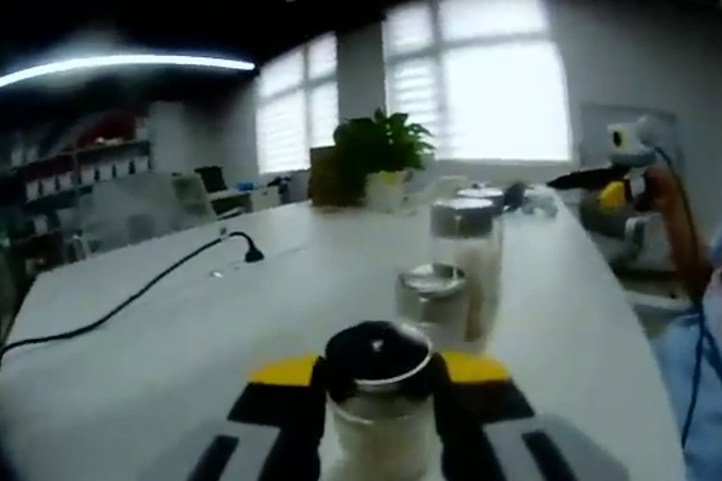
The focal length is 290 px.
* **true width of the potted plant:** 31.4 cm
* **deeper of the metal lid at [462, 216] and the potted plant:** the potted plant
